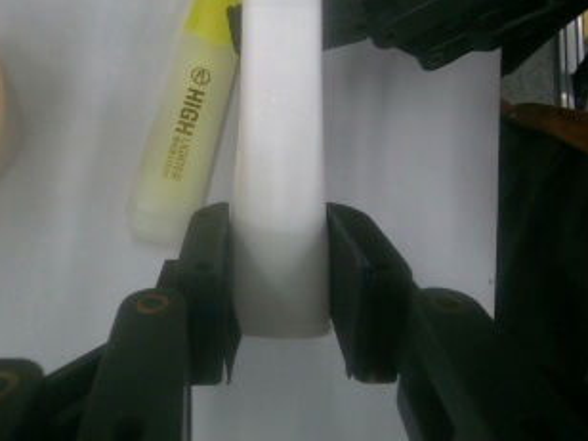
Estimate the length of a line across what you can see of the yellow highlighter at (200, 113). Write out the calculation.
Physical size: about 2.4 cm
Edges: (161, 102), (222, 120)
Apparent size = sqrt((222 - 161)^2 + (120 - 102)^2) = 64 px
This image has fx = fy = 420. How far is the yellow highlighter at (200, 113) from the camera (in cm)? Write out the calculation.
Distance from the camera = focal length * physical size / apparent size = 420 * 2.4 / 64 = 15.8 cm
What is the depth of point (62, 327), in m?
0.142
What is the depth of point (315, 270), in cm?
8.5
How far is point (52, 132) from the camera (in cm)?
15.5
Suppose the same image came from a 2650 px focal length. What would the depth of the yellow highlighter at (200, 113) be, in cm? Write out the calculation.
Distance from the camera = focal length * physical size / apparent size = 2650 * 2.4 / 64 = 99.4 cm
